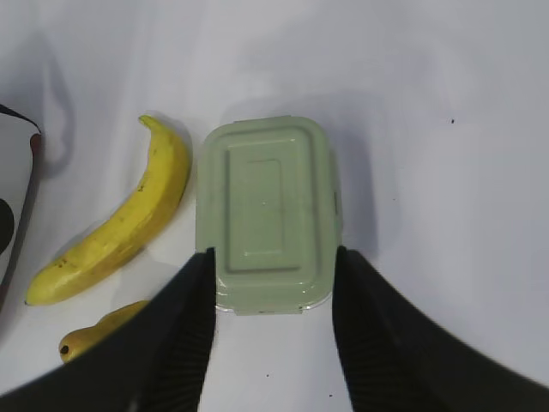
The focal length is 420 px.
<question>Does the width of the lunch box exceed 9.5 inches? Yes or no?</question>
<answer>No.</answer>
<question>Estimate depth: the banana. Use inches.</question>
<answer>Roughly 13.6 inches.</answer>
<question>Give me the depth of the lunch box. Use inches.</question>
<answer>Approximately 12.0 inches.</answer>
